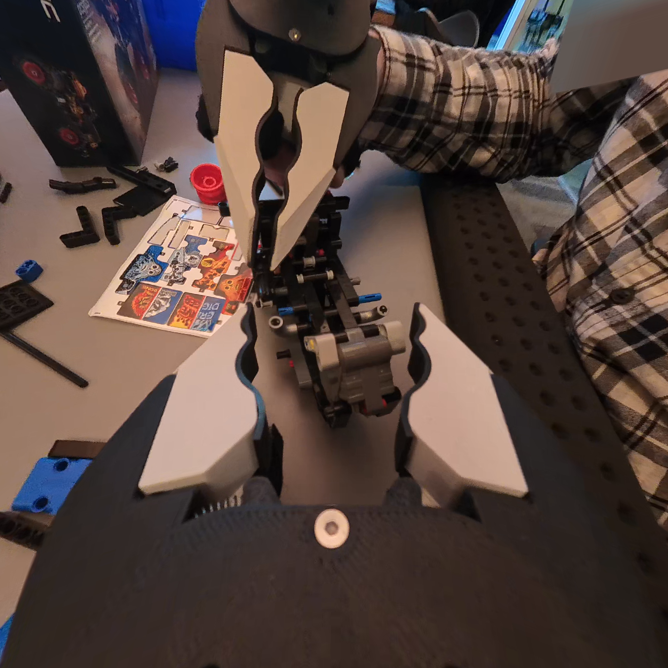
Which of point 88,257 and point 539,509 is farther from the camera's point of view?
point 88,257

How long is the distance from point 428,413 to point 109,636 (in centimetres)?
7.0

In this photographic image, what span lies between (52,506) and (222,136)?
196 mm

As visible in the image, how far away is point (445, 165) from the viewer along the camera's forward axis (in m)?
0.32

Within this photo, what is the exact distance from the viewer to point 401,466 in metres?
0.08

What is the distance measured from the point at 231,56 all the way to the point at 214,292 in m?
0.14

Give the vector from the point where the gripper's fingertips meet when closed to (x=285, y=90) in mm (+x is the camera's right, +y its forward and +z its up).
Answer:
(-28, 9, 124)

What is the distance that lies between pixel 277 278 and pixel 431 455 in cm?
13.5

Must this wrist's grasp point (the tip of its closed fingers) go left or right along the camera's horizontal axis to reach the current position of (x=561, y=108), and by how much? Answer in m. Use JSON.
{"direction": "right", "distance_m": 0.230}

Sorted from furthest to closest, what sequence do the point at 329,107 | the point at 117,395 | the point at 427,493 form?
1. the point at 117,395
2. the point at 329,107
3. the point at 427,493

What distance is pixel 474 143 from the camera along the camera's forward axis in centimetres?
29.8

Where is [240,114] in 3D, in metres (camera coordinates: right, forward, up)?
(-0.047, 0.140, 0.110)

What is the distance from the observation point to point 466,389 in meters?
0.08

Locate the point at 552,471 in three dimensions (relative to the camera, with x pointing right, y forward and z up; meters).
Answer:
(0.048, 0.062, -0.030)

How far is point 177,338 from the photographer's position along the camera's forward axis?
195mm

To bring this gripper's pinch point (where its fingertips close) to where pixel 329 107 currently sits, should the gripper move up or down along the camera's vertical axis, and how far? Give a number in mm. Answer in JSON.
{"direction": "up", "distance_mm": 104}

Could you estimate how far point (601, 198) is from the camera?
23.1 cm

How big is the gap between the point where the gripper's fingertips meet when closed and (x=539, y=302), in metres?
0.20

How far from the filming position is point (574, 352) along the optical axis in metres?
0.22

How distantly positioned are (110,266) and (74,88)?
15.4 cm

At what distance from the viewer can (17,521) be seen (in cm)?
12.7

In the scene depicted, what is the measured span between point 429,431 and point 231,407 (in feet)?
0.17

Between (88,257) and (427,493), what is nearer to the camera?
(427,493)

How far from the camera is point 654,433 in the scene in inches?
7.01

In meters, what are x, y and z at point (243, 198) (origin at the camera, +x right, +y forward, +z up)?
(-0.046, 0.143, 0.069)

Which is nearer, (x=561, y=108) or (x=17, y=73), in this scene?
(x=17, y=73)

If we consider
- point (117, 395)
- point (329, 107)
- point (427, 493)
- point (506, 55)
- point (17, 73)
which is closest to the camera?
point (427, 493)
